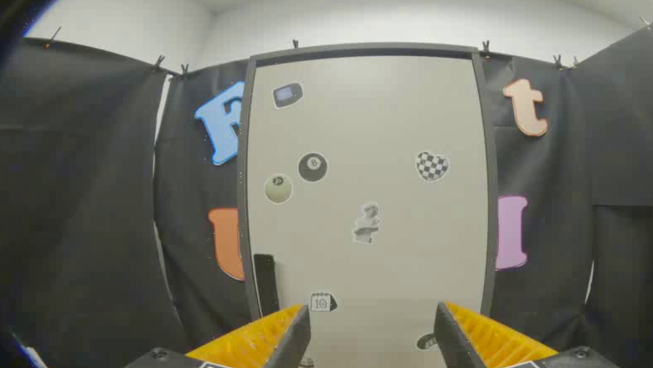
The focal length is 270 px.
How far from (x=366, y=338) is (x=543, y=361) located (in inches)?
14.40

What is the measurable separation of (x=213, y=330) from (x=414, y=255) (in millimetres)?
844

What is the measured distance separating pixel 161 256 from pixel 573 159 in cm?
156.8

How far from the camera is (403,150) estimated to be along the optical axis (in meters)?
0.359

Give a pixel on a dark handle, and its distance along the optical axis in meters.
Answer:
(265, 283), 0.374 meters

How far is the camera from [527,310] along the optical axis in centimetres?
62.0

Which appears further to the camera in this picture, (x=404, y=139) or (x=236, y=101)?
(x=236, y=101)

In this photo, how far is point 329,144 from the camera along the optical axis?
14.97 inches

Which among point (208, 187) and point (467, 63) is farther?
point (208, 187)

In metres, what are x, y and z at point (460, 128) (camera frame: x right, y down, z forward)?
(0.186, -0.094, 0.343)

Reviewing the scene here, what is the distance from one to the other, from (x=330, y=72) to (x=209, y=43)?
4.244ft

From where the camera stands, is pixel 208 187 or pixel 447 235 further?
pixel 208 187

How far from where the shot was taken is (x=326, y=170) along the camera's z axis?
0.378 metres

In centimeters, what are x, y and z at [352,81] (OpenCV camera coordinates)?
(3.4, -17.8, 38.1)

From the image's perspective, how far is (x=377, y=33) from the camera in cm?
104.6

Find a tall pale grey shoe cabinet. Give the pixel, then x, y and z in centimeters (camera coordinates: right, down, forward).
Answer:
[367,231], at (5.5, 7.5, 36.1)

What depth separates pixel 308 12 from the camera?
44.56 inches

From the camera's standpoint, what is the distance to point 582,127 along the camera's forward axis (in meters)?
0.649

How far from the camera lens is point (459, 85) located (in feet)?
1.136
